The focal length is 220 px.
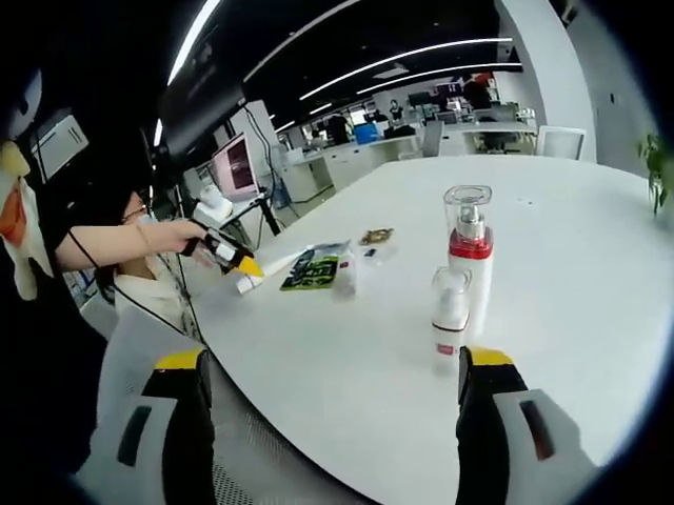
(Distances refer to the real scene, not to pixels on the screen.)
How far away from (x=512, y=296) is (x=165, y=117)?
1.273 meters

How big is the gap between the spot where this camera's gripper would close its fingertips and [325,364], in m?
0.153

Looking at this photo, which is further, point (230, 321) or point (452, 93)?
point (452, 93)

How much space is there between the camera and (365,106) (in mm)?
4871

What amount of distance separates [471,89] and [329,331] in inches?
181.97

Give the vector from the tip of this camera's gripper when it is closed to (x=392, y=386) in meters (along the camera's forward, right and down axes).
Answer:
(0.072, 0.050, 0.086)

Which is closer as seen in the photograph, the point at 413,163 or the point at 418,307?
the point at 418,307

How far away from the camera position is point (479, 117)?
2455mm

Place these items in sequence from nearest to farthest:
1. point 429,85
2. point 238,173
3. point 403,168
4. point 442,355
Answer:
1. point 442,355
2. point 238,173
3. point 403,168
4. point 429,85

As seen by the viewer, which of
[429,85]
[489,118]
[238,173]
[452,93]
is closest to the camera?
[238,173]

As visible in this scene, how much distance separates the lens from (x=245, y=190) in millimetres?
758

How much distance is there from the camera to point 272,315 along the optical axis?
37.5 centimetres

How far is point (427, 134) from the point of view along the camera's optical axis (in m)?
1.886

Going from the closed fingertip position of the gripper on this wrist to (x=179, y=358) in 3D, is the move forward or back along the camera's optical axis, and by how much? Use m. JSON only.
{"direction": "back", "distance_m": 0.050}

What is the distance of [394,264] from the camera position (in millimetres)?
379

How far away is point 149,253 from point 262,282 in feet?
0.864

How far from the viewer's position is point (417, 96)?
172.42 inches

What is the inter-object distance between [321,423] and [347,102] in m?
6.125

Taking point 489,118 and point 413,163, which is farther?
point 489,118

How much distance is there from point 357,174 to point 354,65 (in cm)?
322.1

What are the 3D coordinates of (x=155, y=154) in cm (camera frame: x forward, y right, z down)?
(107.0, -125.9, -70.0)

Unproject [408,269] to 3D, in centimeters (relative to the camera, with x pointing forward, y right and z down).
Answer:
(35.4, 12.2, 2.8)

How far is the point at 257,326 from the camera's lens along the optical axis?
36.0 cm

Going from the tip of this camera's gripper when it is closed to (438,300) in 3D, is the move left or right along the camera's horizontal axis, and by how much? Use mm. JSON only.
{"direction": "right", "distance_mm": 66}

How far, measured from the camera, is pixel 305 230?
2.177 feet

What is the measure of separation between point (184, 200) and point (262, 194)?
0.911 meters

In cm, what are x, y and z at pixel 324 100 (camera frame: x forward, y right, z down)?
(465.2, -23.1, -385.6)
